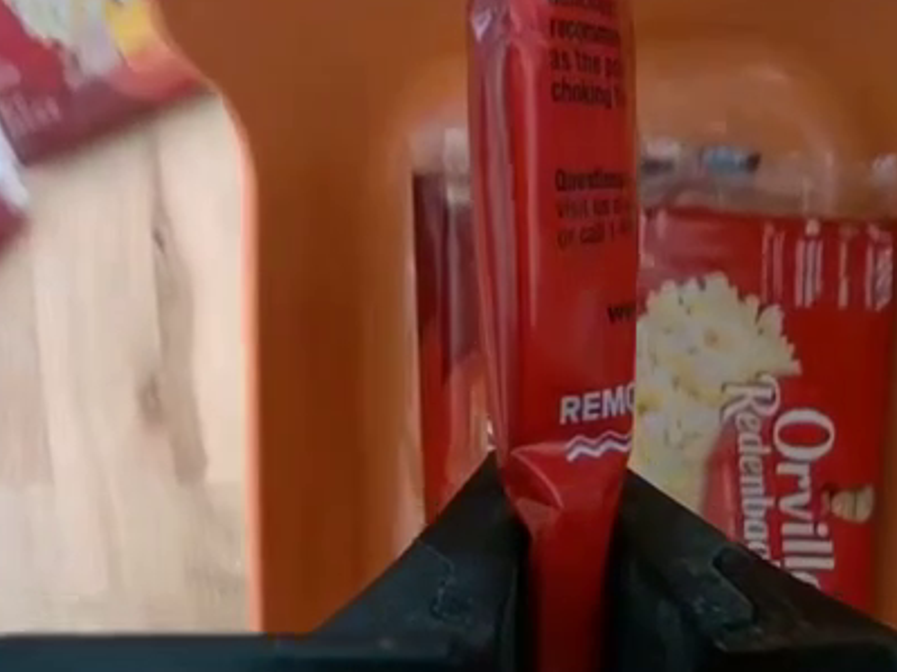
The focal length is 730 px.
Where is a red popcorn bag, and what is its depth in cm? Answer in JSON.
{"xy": [551, 34], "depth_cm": 6.5}
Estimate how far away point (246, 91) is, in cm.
16.4
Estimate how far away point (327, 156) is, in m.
0.200
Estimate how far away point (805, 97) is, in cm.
20.6
